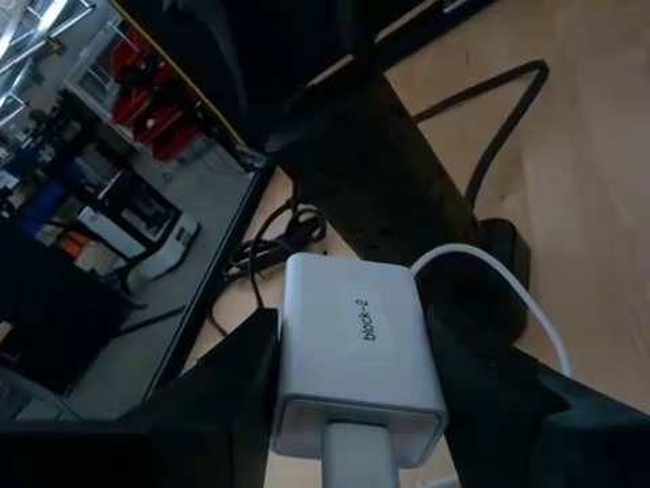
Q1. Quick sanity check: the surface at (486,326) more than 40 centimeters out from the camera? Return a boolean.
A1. false

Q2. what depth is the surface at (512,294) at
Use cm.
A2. 23.6

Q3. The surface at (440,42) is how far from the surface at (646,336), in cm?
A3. 46.6

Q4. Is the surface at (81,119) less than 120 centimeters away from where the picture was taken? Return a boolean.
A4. false

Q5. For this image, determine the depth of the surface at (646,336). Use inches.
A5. 7.7

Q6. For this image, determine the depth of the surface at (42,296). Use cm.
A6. 267.6

